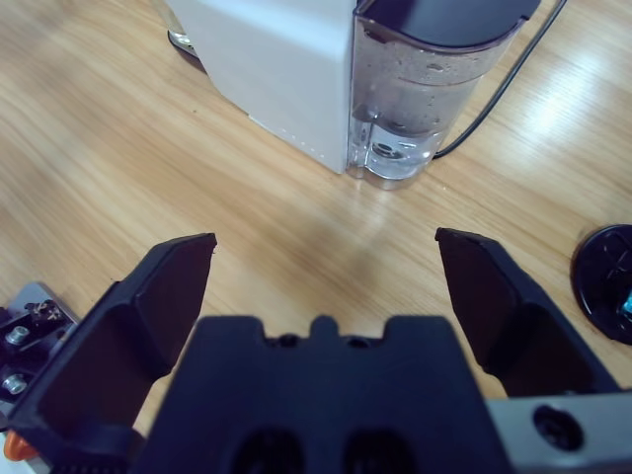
Q: Which of the two, pixel <8, 326> or pixel <49, 118>, is further from the camera? Reply in plain English.
A: Of the two, pixel <8, 326> and pixel <49, 118>, the farther is pixel <49, 118>.
Q: I want to know how far pixel <537, 305> is from the camera. Reply in plain English.
A: Measured from the camera, pixel <537, 305> is 7.1 cm away.
Q: What is the depth value of pixel <532, 173>? Reply in plain English.
A: By my estimate, pixel <532, 173> is 29.1 cm from the camera.
